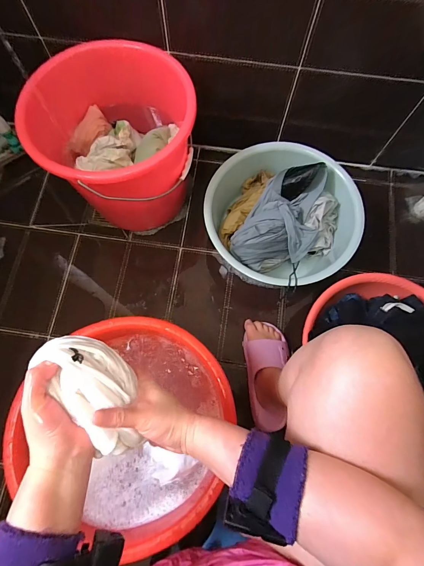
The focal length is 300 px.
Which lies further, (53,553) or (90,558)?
(90,558)

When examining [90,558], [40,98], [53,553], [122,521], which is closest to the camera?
[53,553]

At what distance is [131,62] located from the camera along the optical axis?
70.7 cm

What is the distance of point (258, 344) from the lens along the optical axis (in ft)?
2.469

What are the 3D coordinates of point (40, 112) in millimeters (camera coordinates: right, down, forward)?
(-379, -375, 672)

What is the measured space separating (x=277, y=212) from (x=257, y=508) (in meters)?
0.621

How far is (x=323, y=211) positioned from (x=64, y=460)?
72.5cm

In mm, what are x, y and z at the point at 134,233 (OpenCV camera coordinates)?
(-228, -147, 900)

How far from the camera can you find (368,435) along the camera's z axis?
0.305m

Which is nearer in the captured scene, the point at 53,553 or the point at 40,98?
the point at 53,553

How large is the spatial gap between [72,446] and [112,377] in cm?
7.6

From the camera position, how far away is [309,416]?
0.345m

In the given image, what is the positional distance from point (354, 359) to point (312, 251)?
532 millimetres

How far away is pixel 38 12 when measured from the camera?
30.00 inches

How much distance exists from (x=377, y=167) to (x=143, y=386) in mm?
955

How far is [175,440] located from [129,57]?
0.794 metres

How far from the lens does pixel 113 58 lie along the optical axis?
69.5 cm

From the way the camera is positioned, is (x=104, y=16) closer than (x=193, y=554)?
No

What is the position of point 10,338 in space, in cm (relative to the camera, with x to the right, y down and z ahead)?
(-53.8, 14.9, 81.5)

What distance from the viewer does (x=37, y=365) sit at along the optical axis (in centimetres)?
32.3

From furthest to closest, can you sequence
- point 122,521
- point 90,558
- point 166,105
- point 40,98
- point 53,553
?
point 166,105 > point 40,98 > point 122,521 > point 90,558 > point 53,553

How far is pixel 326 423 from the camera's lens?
1.066 feet
